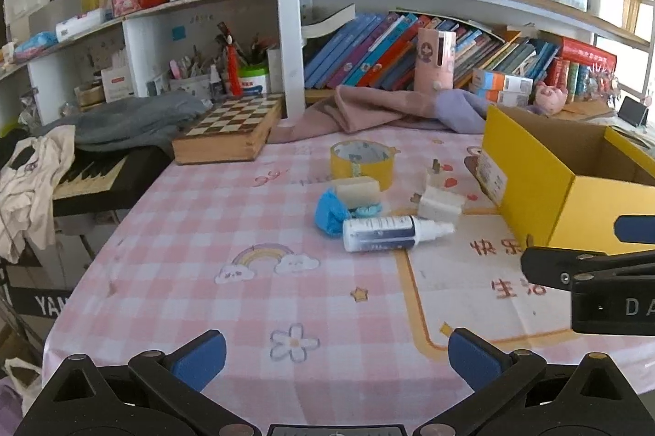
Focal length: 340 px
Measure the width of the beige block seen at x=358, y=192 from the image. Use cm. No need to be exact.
Measured across, the beige block seen at x=358, y=192 comes to 5 centimetres.
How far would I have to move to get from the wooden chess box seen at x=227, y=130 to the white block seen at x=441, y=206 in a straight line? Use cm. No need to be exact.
The segment joining the wooden chess box seen at x=227, y=130 and the white block seen at x=441, y=206 has a length of 37 centimetres.
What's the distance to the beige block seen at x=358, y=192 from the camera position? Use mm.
The beige block seen at x=358, y=192 appears at a camera distance of 400 millimetres.
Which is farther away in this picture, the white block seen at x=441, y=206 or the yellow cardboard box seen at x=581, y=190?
Looking at the white block seen at x=441, y=206 and the yellow cardboard box seen at x=581, y=190, the one further back is the white block.
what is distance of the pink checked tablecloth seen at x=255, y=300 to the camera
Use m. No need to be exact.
In camera coordinates, the pink checked tablecloth seen at x=255, y=300 has a depth of 0.31 metres.
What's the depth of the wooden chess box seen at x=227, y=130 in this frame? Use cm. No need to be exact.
From the viewpoint of this photo, the wooden chess box seen at x=227, y=130 is 53 centimetres away.
